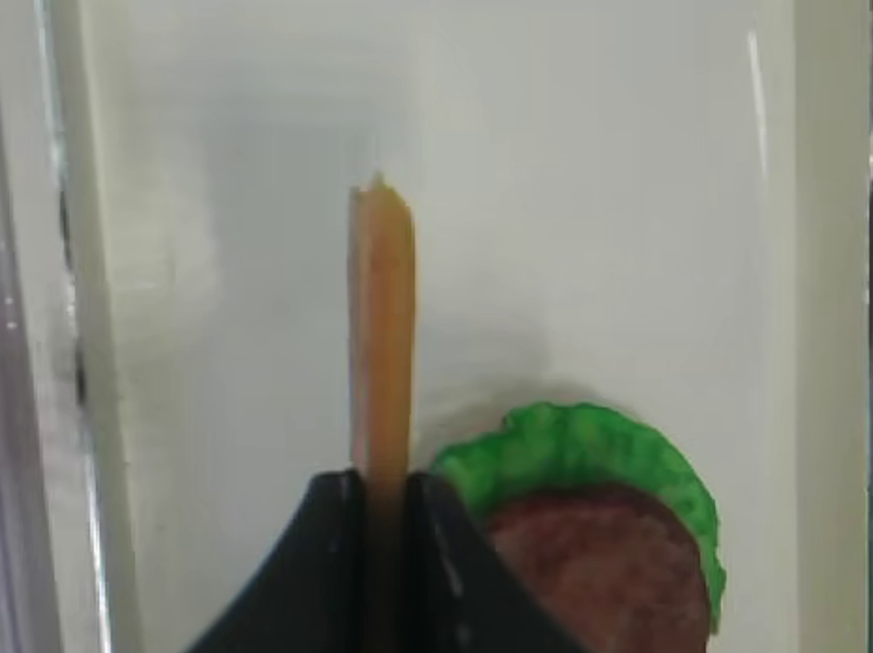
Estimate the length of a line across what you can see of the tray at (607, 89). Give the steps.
Physical size ≈ 25.0 cm
Edge pixels: (85, 338), (866, 338)
Size in pixels = 866 - 85 = 781 px
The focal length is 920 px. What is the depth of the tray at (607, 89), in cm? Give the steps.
Distance = focal length × physical size / size in pixels = 920 × 25.0 / 781 = 29.4 cm
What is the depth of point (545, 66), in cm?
29.0
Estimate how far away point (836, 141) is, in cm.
30.6
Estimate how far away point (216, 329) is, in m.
0.270
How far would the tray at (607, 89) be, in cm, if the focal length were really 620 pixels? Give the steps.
Distance = focal length × physical size / size in pixels = 620 × 25.0 / 781 = 19.8 cm
